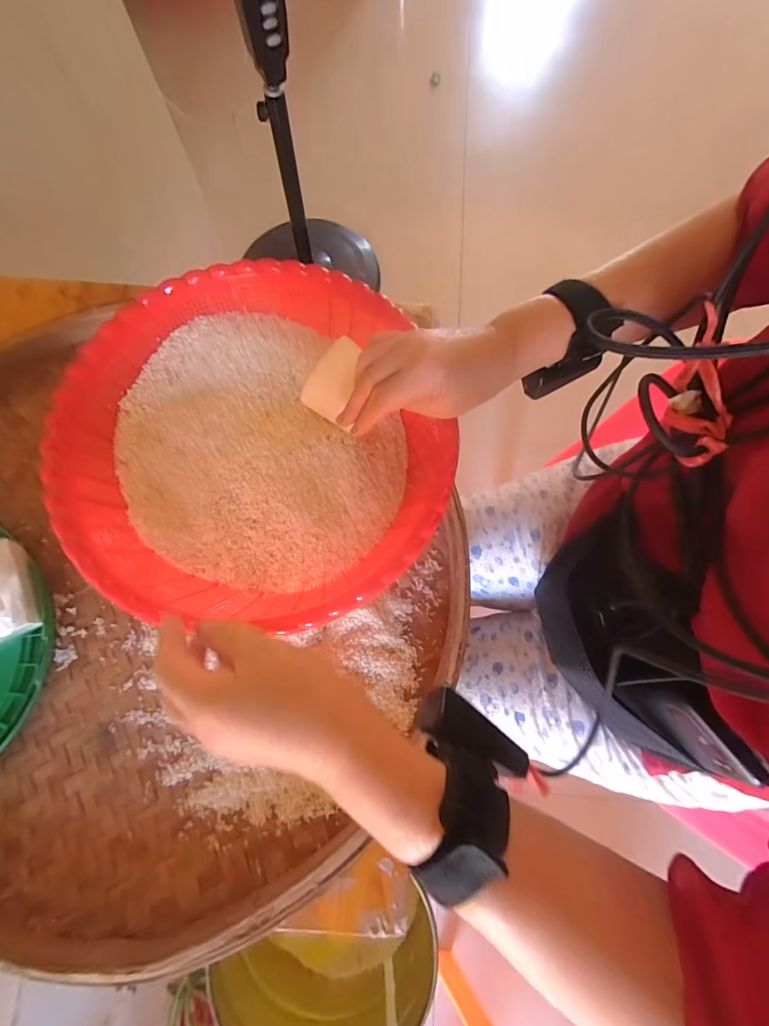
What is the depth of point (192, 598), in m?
0.362
